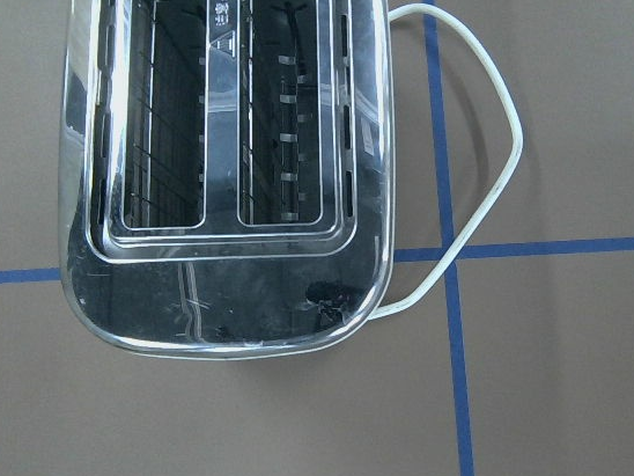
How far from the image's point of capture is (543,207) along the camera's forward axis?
1.354ft

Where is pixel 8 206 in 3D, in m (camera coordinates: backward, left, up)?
(-0.449, 0.252, 0.025)

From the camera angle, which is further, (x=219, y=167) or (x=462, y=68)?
(x=462, y=68)

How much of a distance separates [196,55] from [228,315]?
20.9 centimetres

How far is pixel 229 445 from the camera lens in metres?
0.402

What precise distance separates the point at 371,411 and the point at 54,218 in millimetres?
296

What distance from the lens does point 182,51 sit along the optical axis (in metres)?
0.354

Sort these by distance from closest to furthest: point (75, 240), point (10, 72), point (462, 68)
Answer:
1. point (75, 240)
2. point (462, 68)
3. point (10, 72)

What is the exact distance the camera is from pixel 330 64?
252 mm

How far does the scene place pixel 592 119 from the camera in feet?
1.382

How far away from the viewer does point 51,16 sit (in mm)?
476

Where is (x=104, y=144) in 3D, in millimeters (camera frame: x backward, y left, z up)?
(-256, 99, 44)

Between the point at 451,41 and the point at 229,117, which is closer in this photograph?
the point at 229,117

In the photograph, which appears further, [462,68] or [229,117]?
[462,68]

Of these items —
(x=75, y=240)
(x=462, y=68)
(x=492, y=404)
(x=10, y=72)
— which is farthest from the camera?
(x=10, y=72)

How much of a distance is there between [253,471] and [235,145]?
26.3cm

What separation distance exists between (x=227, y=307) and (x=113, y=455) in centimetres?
24.8

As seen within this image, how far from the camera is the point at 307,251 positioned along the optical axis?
0.235m

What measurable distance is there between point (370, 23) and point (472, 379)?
266mm

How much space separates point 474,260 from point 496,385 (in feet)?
0.312

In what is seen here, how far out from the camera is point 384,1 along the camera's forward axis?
0.260 meters

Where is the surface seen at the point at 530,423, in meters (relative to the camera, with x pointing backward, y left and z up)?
(-0.387, -0.157, -0.136)

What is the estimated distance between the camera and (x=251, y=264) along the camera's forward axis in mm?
236
